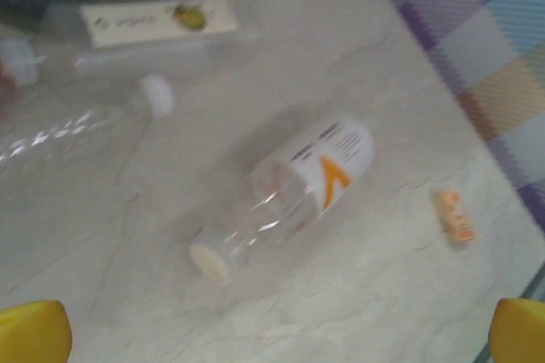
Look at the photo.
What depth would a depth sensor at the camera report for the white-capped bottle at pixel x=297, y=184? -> About 31 centimeters
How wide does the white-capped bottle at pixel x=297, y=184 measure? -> About 6 centimeters
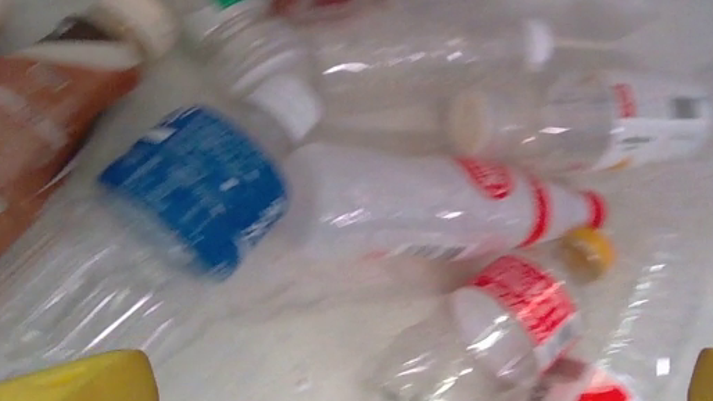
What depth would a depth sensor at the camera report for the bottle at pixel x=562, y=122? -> About 32 centimeters
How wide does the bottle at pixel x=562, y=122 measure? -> About 6 centimeters
